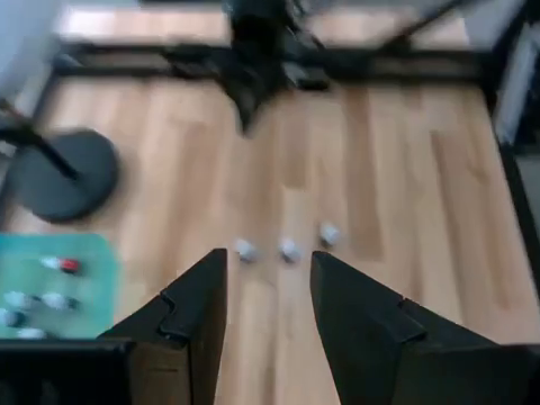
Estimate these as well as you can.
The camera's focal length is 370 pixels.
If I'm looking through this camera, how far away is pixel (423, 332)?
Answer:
6.3 cm.
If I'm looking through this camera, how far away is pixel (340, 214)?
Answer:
51.8 cm.
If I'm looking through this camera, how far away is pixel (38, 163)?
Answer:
53.1 cm.
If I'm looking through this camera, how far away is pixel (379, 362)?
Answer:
6.8 cm.
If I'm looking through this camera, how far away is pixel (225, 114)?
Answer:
59.5 cm.
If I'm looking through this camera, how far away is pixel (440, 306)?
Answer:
46.4 cm.
